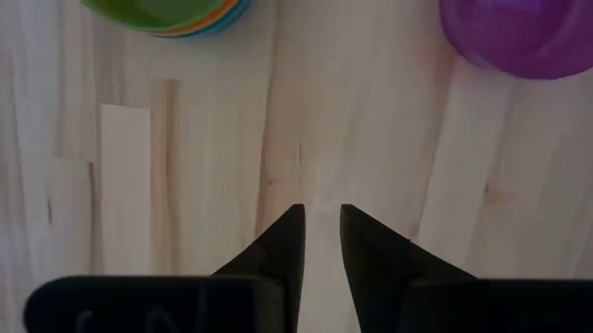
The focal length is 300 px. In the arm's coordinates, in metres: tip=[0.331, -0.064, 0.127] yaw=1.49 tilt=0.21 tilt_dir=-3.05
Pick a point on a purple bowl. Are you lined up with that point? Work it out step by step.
Purple bowl: pixel (519, 37)
Going straight down, the gripper lands at: (318, 168)
Gap right in the image ≈ 0.145 m
Gap up in the image ≈ 0.097 m
Image right, in the arm's axes = (cos(yaw), sin(yaw)) = (cos(1.49), sin(1.49)) = (0.081, 0.997)
Image up, in the arm's axes = (-sin(yaw), cos(yaw)) = (-0.997, 0.081)
Move = gap right * image right + gap up * image up = 0.145 * (0.081, 0.997) + 0.097 * (-0.997, 0.081) = (-0.085, 0.152) m
Goal = tip + move = (0.331, -0.064) + (-0.085, 0.152) = (0.246, 0.088) m
Length of the move = sqrt((-0.085)^2 + 0.152^2) = 0.174 m
Lined up (within 0.02 m)? 0.174 >= 0.02, so no
